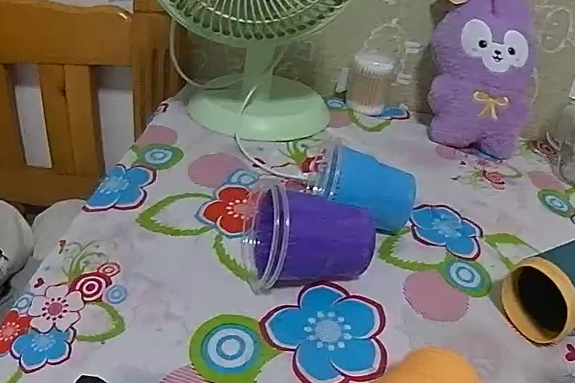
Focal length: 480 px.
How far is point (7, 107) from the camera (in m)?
0.64
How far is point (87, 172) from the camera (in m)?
0.71
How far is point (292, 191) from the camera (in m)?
0.32
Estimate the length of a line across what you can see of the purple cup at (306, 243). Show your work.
Actual size: about 9.9 cm
Edges: (245, 231), (372, 256)
Apparent size = sqrt((372 - 245)^2 + (256 - 231)^2) = 129 px
